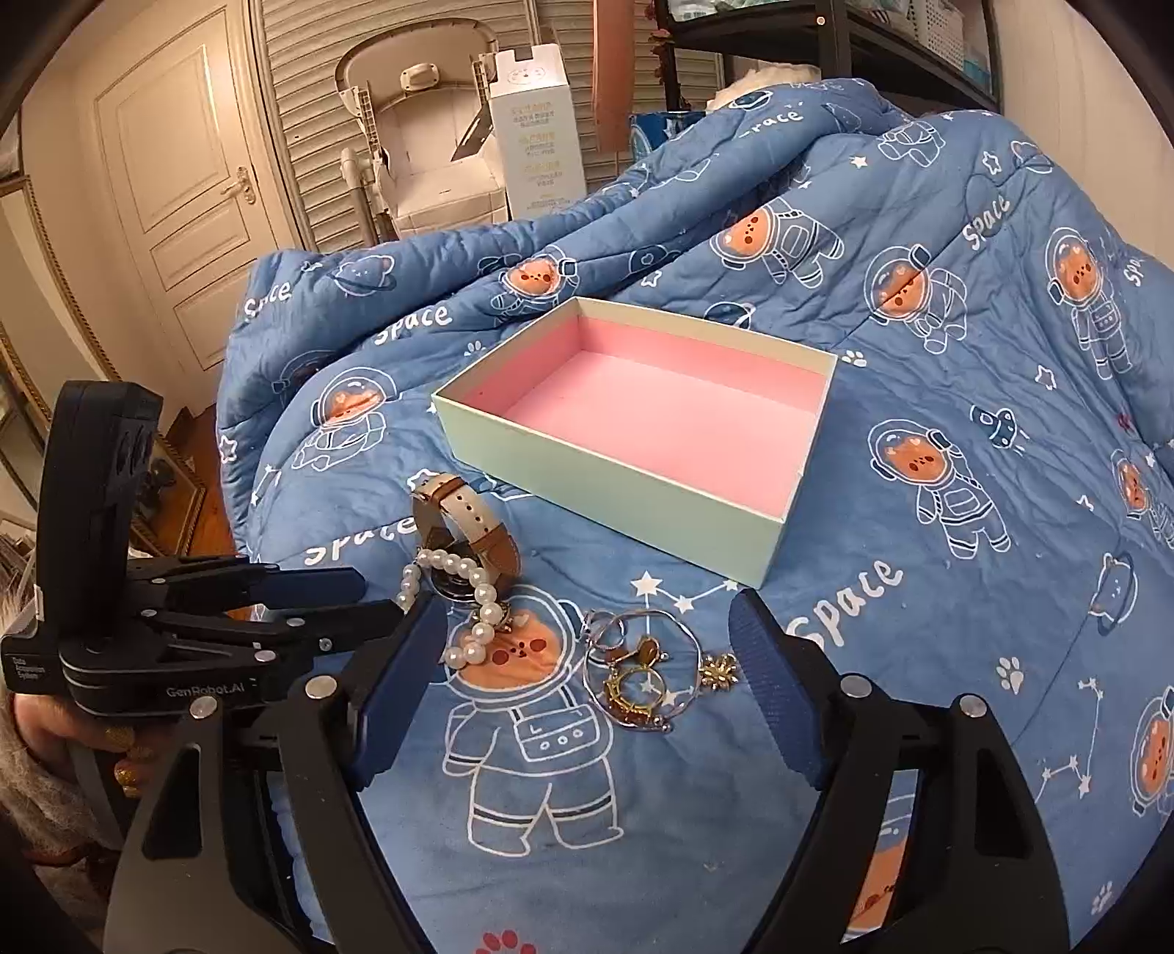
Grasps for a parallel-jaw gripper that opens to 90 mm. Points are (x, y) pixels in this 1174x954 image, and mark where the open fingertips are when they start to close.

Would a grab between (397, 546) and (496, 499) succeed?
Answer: Yes

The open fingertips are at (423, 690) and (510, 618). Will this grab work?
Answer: No

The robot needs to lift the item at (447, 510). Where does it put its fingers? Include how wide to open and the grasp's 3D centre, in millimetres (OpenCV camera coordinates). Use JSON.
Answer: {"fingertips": [[441, 583], [534, 521]], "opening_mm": 52, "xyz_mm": [-43, 35, 198]}

